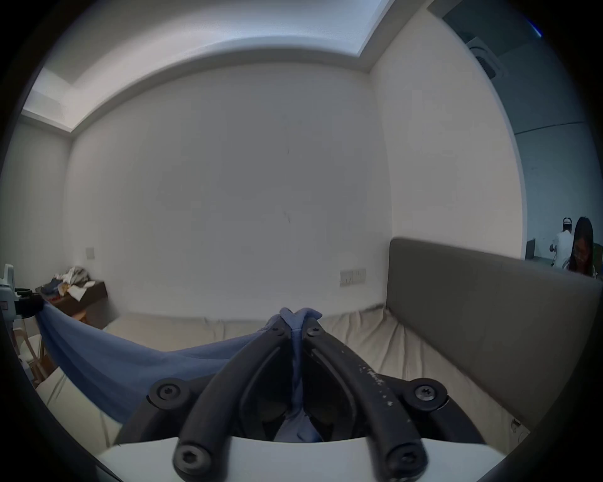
**Find how much deeper the spot at pixel (193, 278) is than the spot at pixel (437, 181) in this image. (in meters)**
I'd say 0.288 m.

**Estimate the camera's range to the spot at pixel (294, 255). (in meters)**
1.013 m, roughly.

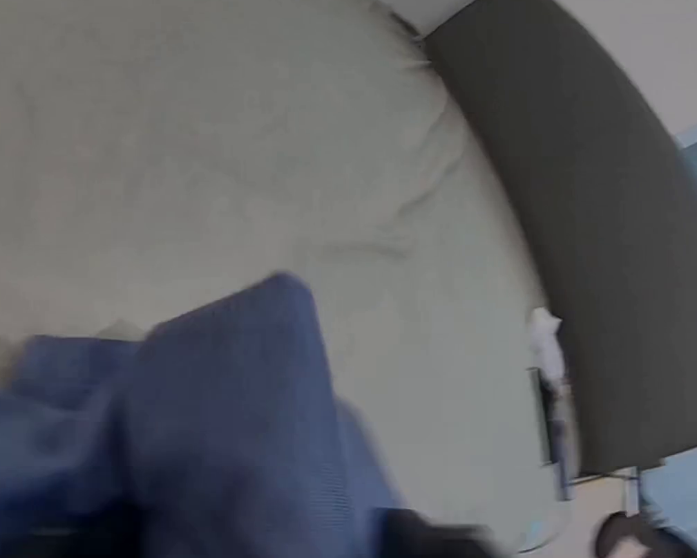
**Find how much deeper the spot at pixel (103, 180) is than the spot at pixel (37, 164) in this image. (in meters)**
I'd say 0.024 m.

**Estimate the camera's range to the spot at pixel (433, 74). (in meters)**
1.058 m, roughly.

